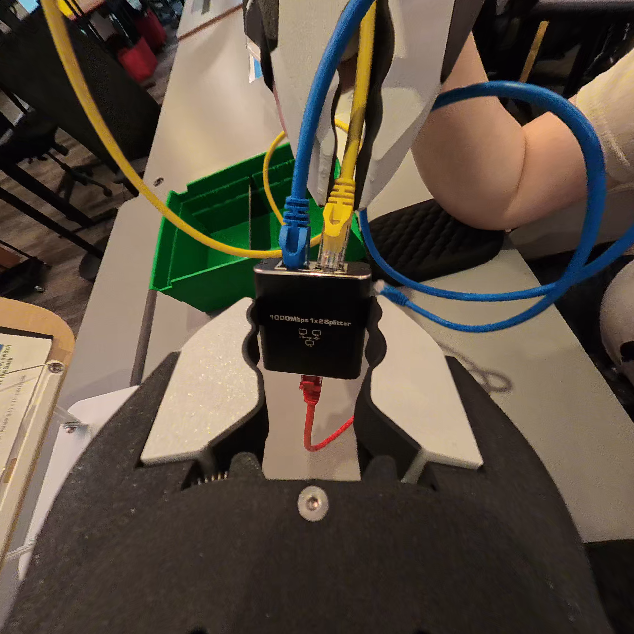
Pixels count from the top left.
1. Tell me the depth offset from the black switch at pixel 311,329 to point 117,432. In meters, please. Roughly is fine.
-0.06
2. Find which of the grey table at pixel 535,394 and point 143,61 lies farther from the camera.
point 143,61
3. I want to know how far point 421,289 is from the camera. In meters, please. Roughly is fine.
0.20
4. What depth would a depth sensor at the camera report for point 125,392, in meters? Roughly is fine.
0.42
